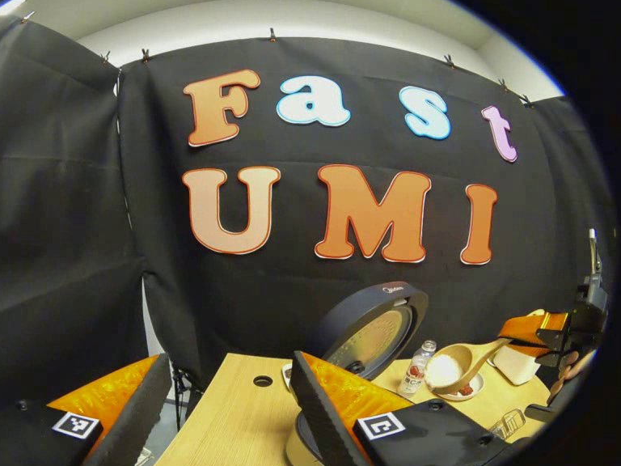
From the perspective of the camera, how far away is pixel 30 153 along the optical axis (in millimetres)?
305

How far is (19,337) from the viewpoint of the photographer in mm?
220

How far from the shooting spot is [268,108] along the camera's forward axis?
0.75 meters

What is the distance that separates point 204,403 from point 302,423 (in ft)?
1.12

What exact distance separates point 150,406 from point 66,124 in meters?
0.83

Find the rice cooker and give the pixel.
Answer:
(369, 335)

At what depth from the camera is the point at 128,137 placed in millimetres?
715

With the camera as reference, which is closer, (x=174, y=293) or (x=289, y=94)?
(x=289, y=94)

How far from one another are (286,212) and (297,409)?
0.64 m

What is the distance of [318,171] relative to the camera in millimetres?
767

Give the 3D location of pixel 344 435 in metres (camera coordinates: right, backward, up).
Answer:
(0.021, -0.066, -0.079)

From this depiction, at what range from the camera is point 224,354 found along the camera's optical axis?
940 mm

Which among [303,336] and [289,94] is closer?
[289,94]

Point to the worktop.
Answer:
(228, 460)

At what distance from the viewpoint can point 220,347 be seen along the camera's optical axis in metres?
0.94

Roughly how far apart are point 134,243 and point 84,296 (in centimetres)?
33.8

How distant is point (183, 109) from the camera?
0.73m

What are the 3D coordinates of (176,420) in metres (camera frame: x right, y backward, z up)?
(-0.649, -0.950, -1.218)
